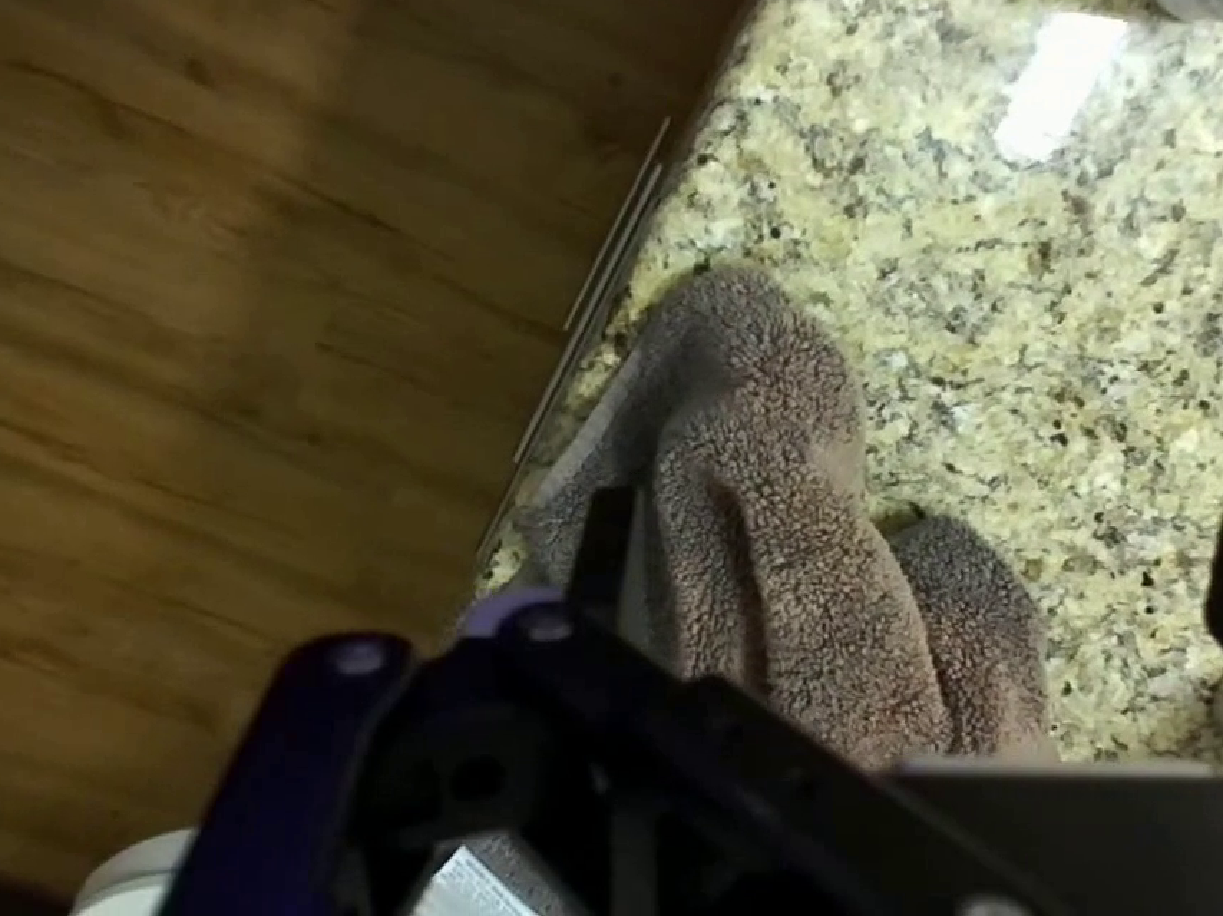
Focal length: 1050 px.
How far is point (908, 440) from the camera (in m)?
0.43
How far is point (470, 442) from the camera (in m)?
1.34
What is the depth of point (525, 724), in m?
0.11
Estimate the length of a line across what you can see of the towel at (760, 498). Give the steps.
True size ~ 19.9 cm
Endpoints: (601, 396), (1044, 682)
Size in pixels = sqrt((1044 - 601)**2 + (682 - 396)**2) = 527 px
